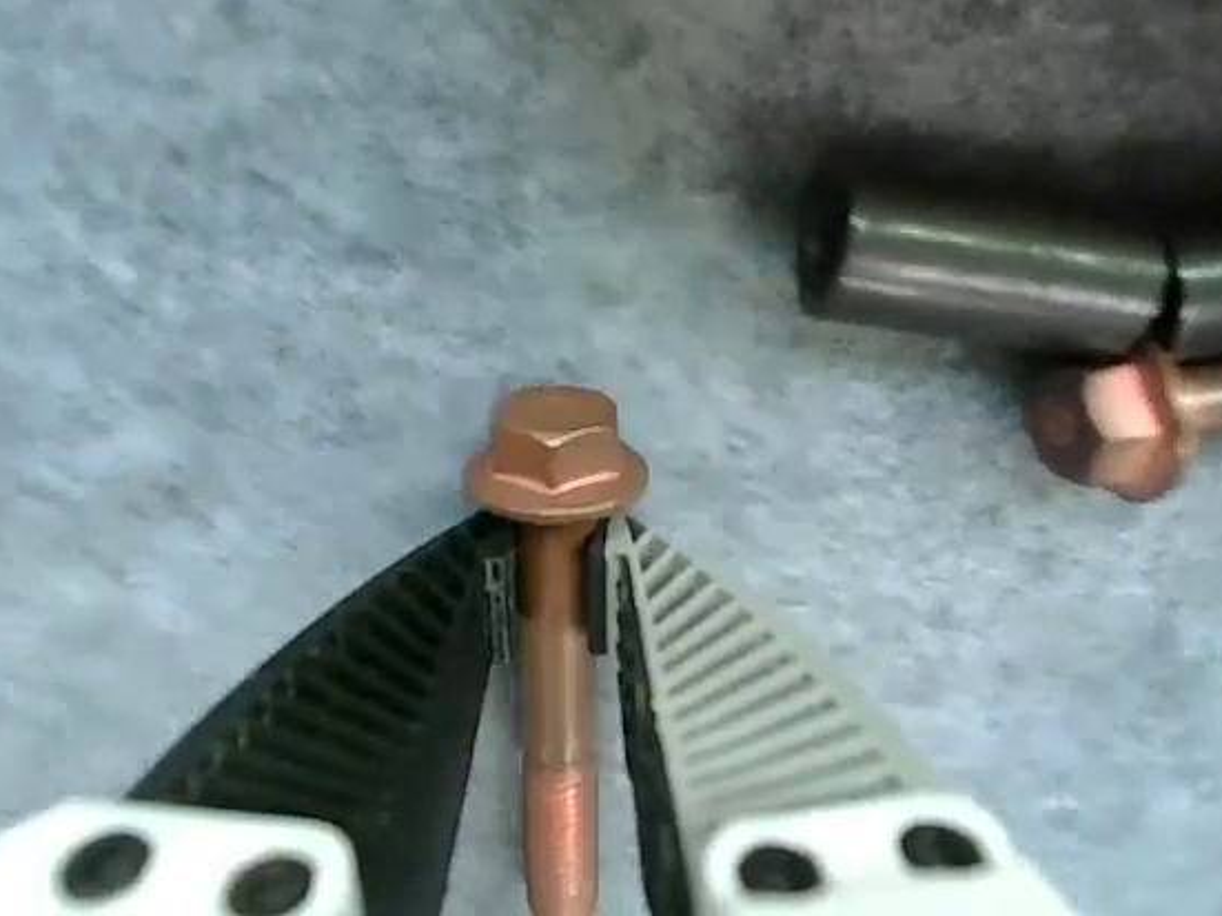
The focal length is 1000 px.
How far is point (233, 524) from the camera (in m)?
0.115
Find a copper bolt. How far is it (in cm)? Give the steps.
Location: (1121, 429)
Edges: (1158, 349), (1158, 495)
Size in pixels = 495 - 349 = 146 px
True size ~ 1.5 cm
Depth = focal length * true size / size in pixels = 1000 * 1.5 / 146 = 10.3 cm
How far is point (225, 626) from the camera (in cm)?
11.9
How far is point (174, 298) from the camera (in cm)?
10.7
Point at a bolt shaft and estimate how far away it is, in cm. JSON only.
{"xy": [559, 670], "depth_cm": 11.6}
